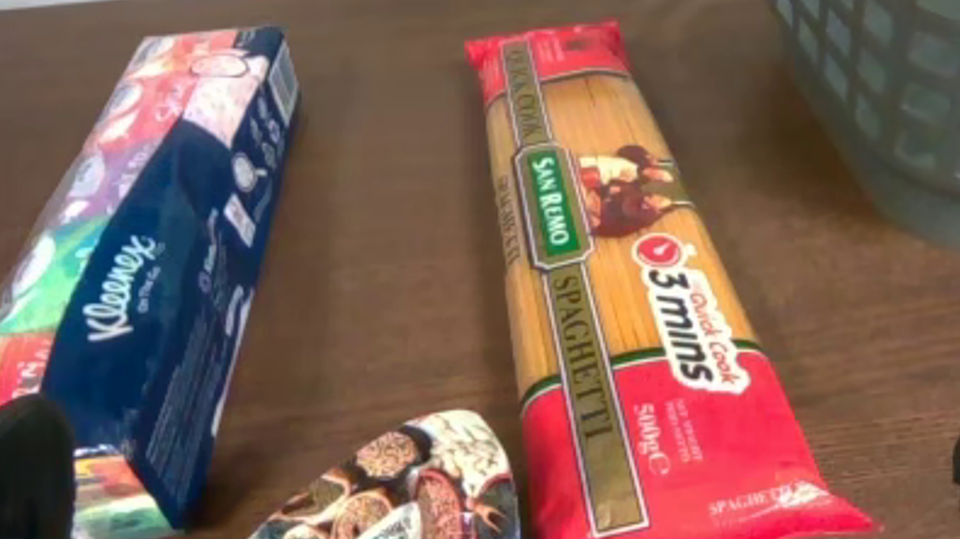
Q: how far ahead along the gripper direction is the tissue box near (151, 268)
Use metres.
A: 0.153 metres from the fingertips.
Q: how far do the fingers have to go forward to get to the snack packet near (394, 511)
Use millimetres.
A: 56 millimetres ahead.
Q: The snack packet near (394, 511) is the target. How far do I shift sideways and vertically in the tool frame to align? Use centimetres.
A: You'd move 3.8 centimetres left and 8.0 centimetres down.
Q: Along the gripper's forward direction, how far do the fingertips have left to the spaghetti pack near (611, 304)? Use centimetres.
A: 16.1 centimetres forward.
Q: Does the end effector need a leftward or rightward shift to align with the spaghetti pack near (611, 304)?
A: right
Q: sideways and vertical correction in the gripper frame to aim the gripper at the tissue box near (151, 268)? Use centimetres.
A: Shift 14.0 centimetres left and 7.8 centimetres down.
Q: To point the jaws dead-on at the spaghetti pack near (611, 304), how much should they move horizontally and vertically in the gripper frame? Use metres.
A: It's 0.017 metres right and 0.099 metres down.
